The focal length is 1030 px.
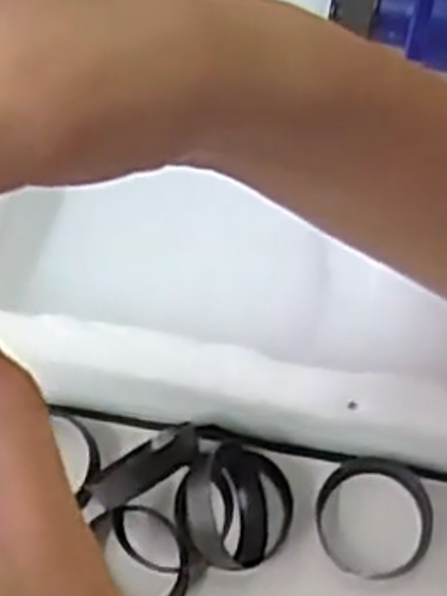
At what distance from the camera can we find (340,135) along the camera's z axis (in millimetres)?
252

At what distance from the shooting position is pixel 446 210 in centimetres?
29.4

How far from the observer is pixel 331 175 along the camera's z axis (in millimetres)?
268

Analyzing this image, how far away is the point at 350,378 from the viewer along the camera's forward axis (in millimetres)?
388

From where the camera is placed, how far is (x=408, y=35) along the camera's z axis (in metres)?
0.472

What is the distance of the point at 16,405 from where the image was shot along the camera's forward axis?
0.641 feet

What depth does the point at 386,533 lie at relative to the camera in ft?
1.335

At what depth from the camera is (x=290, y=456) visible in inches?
16.34

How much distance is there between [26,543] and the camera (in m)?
0.180

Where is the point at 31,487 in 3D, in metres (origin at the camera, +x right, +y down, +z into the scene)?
(-0.033, 0.032, 0.187)
